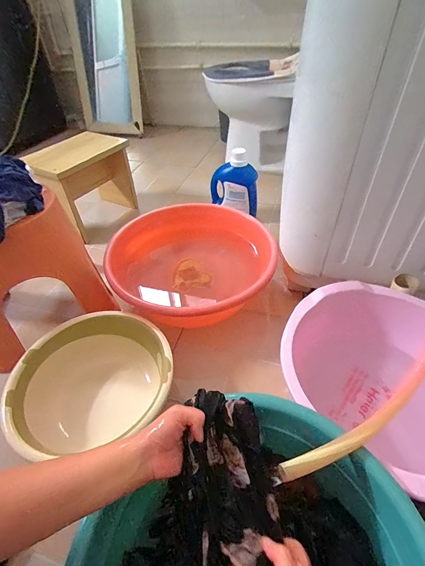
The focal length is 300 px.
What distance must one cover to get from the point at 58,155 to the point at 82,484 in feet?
3.167

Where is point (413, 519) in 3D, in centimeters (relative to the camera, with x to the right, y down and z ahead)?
(25.9, 30.5, 38.9)

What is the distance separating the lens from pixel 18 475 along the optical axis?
313mm

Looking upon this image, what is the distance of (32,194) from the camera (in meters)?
0.628

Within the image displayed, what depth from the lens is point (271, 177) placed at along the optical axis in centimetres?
143.5

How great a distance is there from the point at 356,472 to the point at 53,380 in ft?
2.091

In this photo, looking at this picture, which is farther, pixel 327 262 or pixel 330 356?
pixel 327 262

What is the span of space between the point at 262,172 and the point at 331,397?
1100 mm

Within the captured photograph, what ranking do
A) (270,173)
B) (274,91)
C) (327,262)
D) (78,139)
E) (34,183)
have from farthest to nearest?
(270,173), (274,91), (78,139), (327,262), (34,183)

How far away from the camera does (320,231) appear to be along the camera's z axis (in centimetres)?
70.4

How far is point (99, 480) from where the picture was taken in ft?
1.083

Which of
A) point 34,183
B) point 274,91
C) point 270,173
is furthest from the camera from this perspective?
point 270,173

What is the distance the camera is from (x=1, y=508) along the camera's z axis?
0.965ft

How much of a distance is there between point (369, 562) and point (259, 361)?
42.2 centimetres

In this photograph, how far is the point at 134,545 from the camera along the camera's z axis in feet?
1.279

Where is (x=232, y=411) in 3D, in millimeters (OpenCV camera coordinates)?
(26, 168, 394)

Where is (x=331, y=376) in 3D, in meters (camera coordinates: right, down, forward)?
(0.260, 0.204, 0.655)

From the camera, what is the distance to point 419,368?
0.488 m

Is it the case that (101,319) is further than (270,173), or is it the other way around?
(270,173)

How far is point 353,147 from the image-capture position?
56.0 cm

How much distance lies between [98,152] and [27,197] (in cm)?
48.0

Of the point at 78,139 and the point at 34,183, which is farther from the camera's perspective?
the point at 78,139

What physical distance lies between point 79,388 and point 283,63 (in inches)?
60.47
